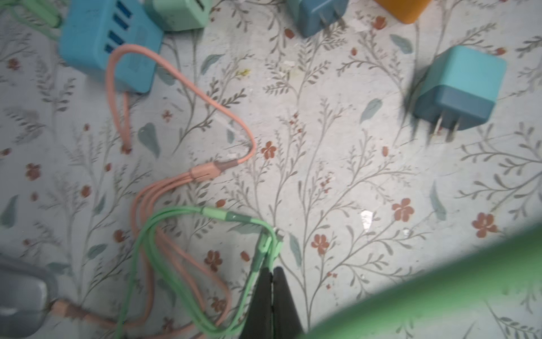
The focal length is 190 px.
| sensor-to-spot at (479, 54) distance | 13.6 cm |
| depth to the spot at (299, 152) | 16.8 cm |
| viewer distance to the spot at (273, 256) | 16.3 cm |
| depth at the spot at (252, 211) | 16.9 cm |
